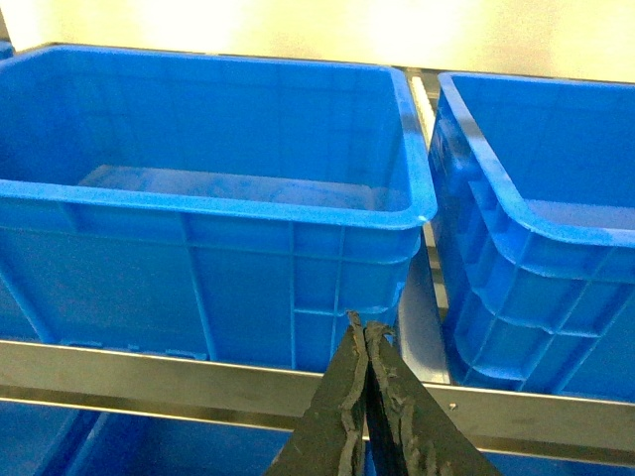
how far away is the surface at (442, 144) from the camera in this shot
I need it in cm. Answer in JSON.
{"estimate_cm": 38.4}
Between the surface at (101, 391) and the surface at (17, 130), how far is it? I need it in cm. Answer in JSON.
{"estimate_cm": 30.4}
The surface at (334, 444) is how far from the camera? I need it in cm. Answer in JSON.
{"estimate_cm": 6.2}
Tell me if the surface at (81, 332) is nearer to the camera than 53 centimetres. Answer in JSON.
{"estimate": true}
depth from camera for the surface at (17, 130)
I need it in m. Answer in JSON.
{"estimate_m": 0.428}
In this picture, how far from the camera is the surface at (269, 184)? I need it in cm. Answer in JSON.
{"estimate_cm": 54.5}
